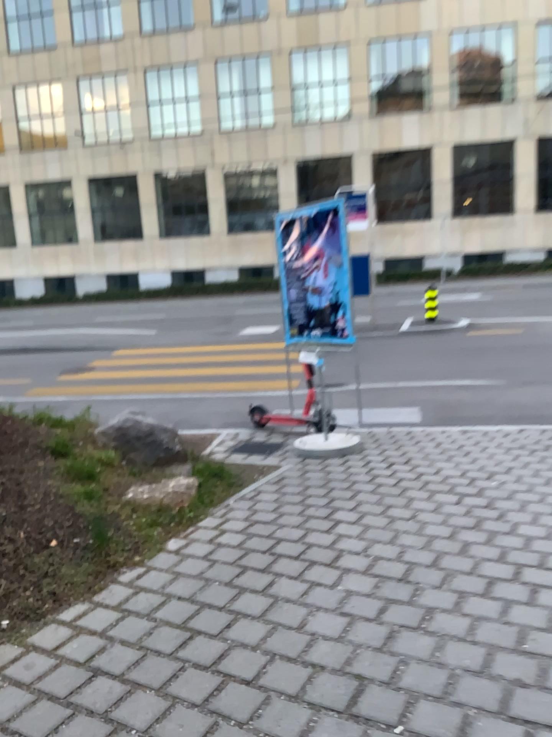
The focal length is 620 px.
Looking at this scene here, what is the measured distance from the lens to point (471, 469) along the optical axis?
4.78 meters

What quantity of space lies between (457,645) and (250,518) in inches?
67.4

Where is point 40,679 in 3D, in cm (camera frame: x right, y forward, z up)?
(-93, 246, -127)

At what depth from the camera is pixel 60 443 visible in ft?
14.8

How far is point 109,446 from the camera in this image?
4691mm

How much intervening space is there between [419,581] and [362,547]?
477mm

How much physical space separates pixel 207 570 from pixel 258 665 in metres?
0.86

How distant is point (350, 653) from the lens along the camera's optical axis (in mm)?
2518

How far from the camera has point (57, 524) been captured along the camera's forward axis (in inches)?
141

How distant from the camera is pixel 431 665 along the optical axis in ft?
7.91

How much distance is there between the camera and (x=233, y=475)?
16.1ft

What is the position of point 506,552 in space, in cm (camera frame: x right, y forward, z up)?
(124, 332, -103)

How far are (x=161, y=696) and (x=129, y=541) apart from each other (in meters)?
1.29

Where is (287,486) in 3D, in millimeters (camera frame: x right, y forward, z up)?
(95, 4605, -939)

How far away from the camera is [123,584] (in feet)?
10.4

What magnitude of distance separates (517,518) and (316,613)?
1616 mm

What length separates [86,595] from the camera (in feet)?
10.0
